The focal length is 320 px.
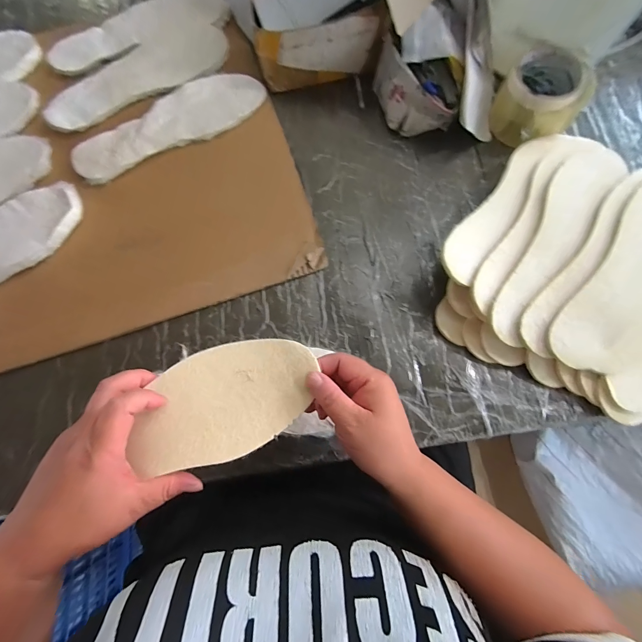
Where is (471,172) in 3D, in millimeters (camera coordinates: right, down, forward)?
(210, -206, 451)

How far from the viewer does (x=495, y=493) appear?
40.30 inches

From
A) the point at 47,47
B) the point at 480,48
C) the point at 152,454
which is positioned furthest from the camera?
the point at 47,47

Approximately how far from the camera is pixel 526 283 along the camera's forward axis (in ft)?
1.172

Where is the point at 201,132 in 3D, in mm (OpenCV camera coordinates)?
(-172, -270, 465)

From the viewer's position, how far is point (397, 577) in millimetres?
214

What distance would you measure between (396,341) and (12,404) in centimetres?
47.3

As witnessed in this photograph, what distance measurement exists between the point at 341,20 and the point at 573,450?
1127 millimetres

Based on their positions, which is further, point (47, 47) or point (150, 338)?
point (47, 47)

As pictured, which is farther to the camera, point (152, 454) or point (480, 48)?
point (480, 48)

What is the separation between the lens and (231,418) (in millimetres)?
278

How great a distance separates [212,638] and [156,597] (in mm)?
48

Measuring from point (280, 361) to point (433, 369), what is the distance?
19.6 centimetres

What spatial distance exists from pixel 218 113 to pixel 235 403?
0.419m

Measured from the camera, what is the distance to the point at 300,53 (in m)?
0.438

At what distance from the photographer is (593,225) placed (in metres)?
0.364

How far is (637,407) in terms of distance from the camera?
1.159 feet

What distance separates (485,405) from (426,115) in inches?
15.19

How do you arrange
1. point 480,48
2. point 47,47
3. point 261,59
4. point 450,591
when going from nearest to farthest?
point 450,591, point 480,48, point 261,59, point 47,47

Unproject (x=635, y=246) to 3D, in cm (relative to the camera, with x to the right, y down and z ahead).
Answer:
(34.3, -8.1, 35.4)

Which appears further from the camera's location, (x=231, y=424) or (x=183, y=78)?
(x=183, y=78)

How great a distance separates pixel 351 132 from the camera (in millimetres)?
478

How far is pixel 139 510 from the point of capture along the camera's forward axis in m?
0.251
